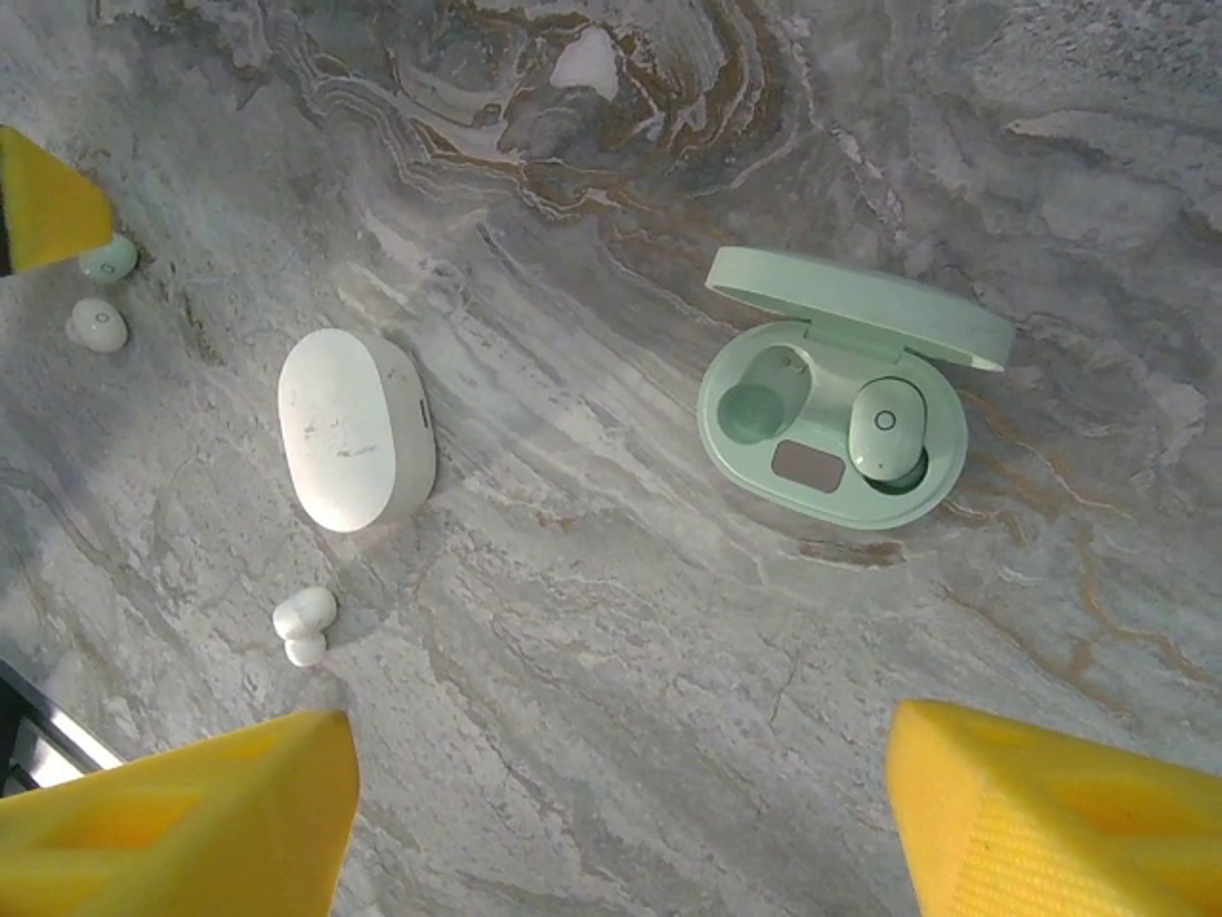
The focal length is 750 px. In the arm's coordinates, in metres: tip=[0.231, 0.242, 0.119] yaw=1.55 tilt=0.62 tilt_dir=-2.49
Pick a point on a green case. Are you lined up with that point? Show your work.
Green case: pixel (831, 409)
Spot straight below the gripper: (787, 607)
Gap right in the image ≈ 0.015 m
Gap up in the image ≈ 0.047 m
Image right, in the arm's axes = (cos(yaw), sin(yaw)) = (cos(1.55), sin(1.55)) = (0.021, 1.000)
Image up, in the arm's axes = (-sin(yaw), cos(yaw)) = (-1.000, 0.021)
Move = gap right × image right + gap up × image up = 0.015 × (0.021, 1.000) + 0.047 × (-1.000, 0.021) = (-0.047, 0.016) m
Goal = tip + move = (0.231, 0.242) + (-0.047, 0.016) = (0.184, 0.258) m
Length of the move = √((-0.047)² + 0.016²) = 0.050 m
Lined up (within 0.02 m)? 0.050 ≥ 0.02, so no
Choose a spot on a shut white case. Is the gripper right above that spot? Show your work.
Shut white case: pixel (354, 430)
Spot straight below the gripper: (787, 607)
Gap right in the image ≈ -0.113 m
Gap up in the image ≈ 0.049 m
Image right, in the arm's axes = (cos(yaw), sin(yaw)) = (cos(1.55), sin(1.55)) = (0.021, 1.000)
Image up, in the arm's axes = (-sin(yaw), cos(yaw)) = (-1.000, 0.021)
Move = gap right × image right + gap up × image up = -0.113 × (0.021, 1.000) + 0.049 × (-1.000, 0.021) = (-0.051, -0.112) m
Goal = tip + move = (0.231, 0.242) + (-0.051, -0.112) = (0.180, 0.130) m
Length of the move = √((-0.051)² + (-0.112)²) = 0.123 m
Lined up (within 0.02 m)? 0.123 ≥ 0.02, so no
